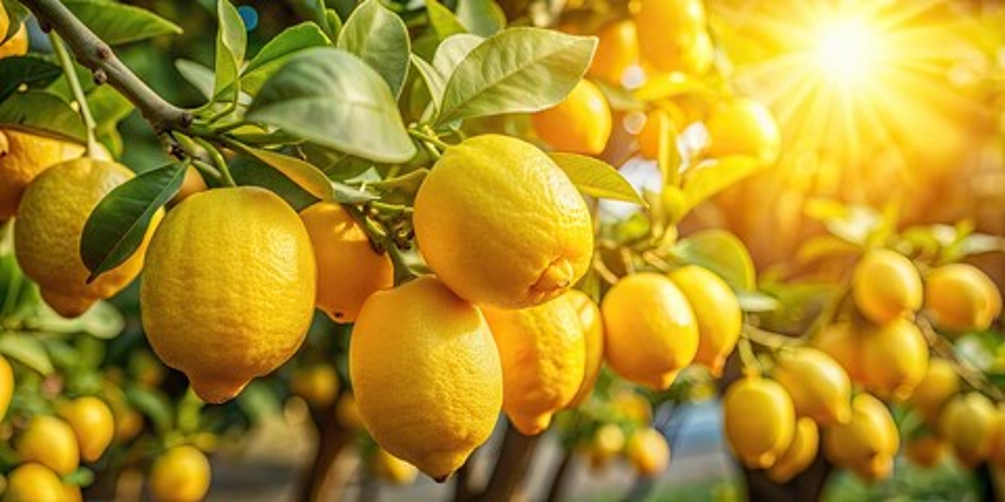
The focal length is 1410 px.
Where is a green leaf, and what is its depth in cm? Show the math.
Pixel: (336, 105)
Edge pixels: (269, 80), (413, 145)
Size in the image = √((413 - 269)² + (145 - 80)²) = 158 px
Physical size ≈ 5.3 cm
Depth = focal length · physical size / size in the image = 1410 · 5.3 / 158 = 47.3 cm
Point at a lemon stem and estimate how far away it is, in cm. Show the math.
Pixel: (76, 90)
Edge pixels: (55, 34), (95, 151)
Size in the image = √((95 - 55)² + (151 - 34)²) = 124 px
Physical size ≈ 5.7 cm
Depth = focal length · physical size / size in the image = 1410 · 5.7 / 124 = 64.8 cm
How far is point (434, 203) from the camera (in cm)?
54.3
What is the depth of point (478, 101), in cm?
57.2
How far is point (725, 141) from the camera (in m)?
0.864
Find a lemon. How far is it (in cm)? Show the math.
Pixel: (229, 289)
Edge pixels: (206, 400), (248, 187)
Size in the image = √((248 - 206)² + (400 - 187)²) = 217 px
Physical size ≈ 8.3 cm
Depth = focal length · physical size / size in the image = 1410 · 8.3 / 217 = 53.9 cm
